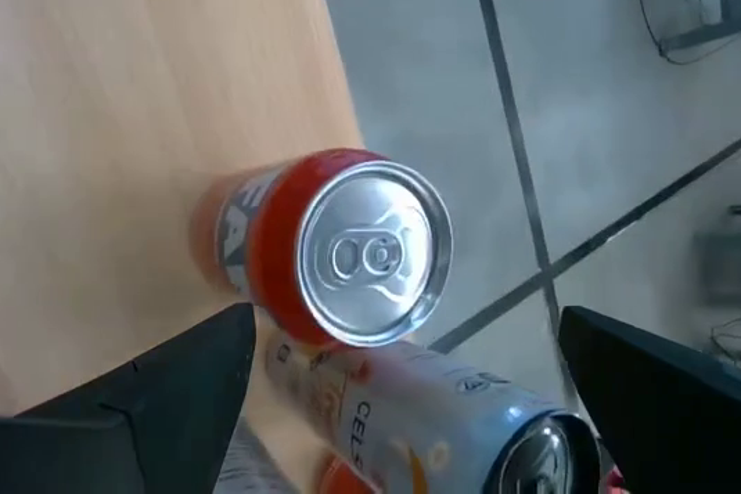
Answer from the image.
Is the red canned beverage at <320, 231> within a radius of 0.02 m around the gripper fingertips? (yes/no) -> No.
What is the depth gap between the gripper fingertips and the pale can at <434, 426>, along the approach direction only? A rough figure will do. Reply in plain English. -> The axial distance from the jaws to the pale can at <434, 426> is 0.01 m.
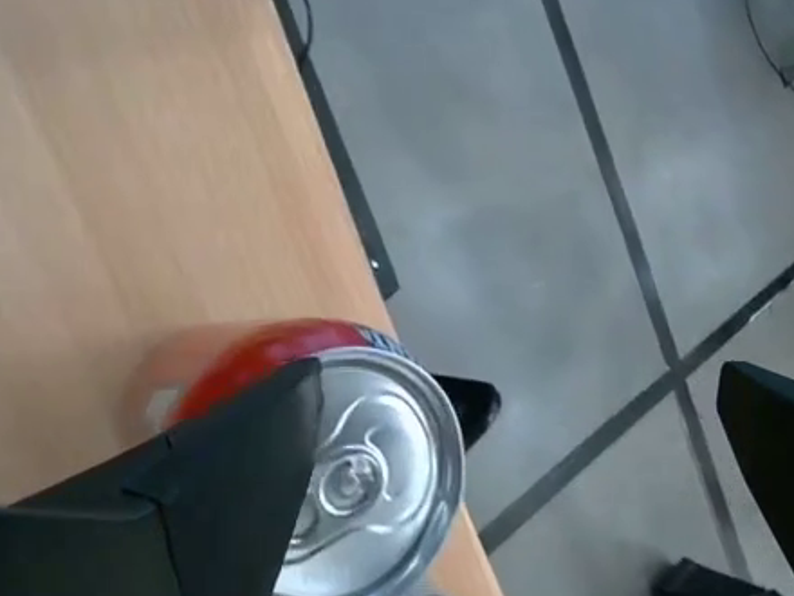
Is the red canned beverage within a radius of 0.02 m around the gripper fingertips? (yes/no) -> No.
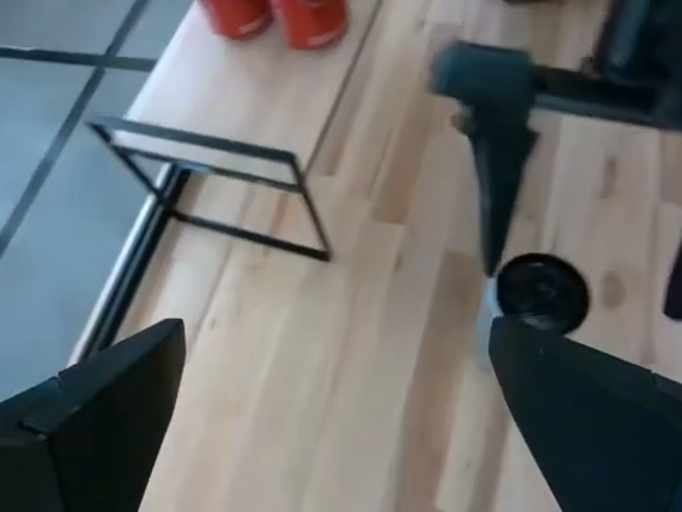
Is the red can at <320, 34> within a radius of 0.9 m around the gripper fingertips? (yes/no) -> Yes.
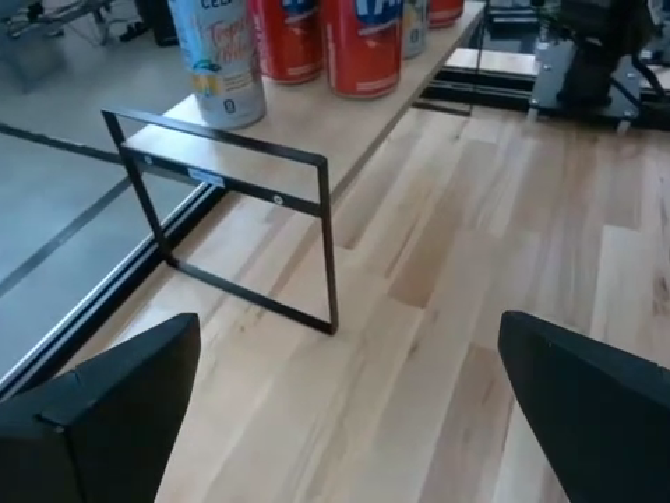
Is the red can at <360, 21> within a radius of 0.13 m around the gripper fingertips? (yes/no) -> No.
